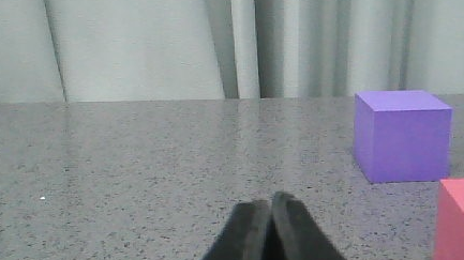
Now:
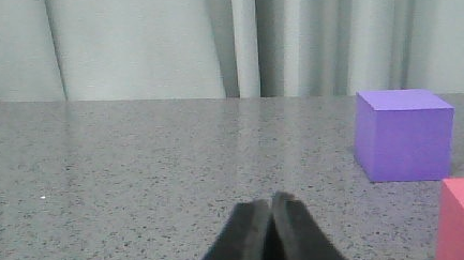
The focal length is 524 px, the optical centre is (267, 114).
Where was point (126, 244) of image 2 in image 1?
[126, 245]
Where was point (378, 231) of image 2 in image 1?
[376, 232]
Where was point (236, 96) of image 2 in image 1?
[235, 97]
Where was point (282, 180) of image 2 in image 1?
[281, 180]
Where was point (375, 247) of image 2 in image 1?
[373, 247]
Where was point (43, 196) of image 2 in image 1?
[42, 196]
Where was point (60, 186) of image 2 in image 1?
[59, 187]
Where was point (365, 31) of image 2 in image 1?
[364, 32]
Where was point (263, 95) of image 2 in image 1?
[262, 96]
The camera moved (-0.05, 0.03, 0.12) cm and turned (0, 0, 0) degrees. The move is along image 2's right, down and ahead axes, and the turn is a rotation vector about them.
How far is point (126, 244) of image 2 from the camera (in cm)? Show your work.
Same point in image 1: (126, 245)
Lens distortion: small
With the camera's turn undone = (126, 245) rotated by (0, 0, 0) degrees = (126, 245)
Shift in y = 245 − 244 = 1 px, too small to triangulate
Depth ≈ 33.0 cm
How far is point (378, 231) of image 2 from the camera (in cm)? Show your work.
Same point in image 1: (376, 232)
Lens distortion: small
With the camera's turn undone = (376, 232) rotated by (0, 0, 0) degrees = (376, 232)
Shift in x = 376 − 378 = -2 px, too small to triangulate
Depth ≈ 34.0 cm
